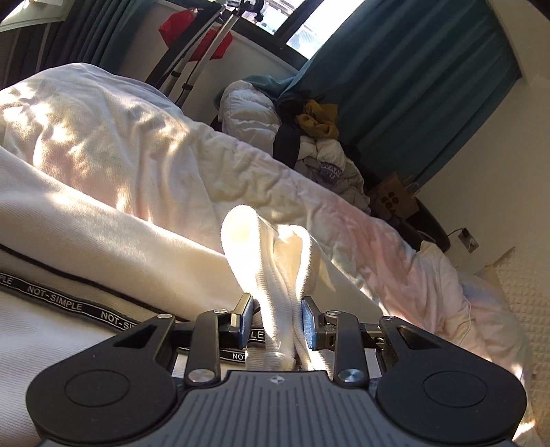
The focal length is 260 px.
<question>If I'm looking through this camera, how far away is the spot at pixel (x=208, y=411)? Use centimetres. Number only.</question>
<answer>4.7</answer>
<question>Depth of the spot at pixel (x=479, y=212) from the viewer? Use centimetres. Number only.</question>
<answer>140.1</answer>
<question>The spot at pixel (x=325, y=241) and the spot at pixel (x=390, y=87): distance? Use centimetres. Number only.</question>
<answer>144.6</answer>
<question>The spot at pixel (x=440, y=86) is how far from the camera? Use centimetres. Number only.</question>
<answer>130.1</answer>
